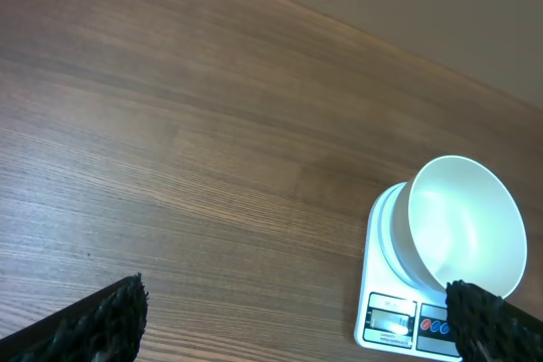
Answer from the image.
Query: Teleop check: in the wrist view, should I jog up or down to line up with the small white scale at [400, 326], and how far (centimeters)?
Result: 25.3 down
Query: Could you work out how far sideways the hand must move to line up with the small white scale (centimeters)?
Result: 11.5 right
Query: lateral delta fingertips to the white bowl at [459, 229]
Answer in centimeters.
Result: 20.5 right
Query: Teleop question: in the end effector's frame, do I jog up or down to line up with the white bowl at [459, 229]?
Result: down
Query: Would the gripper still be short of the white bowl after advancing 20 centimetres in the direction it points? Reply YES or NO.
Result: YES
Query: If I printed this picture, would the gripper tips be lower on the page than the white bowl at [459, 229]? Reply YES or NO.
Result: YES
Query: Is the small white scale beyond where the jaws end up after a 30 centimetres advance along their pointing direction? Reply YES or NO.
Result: NO
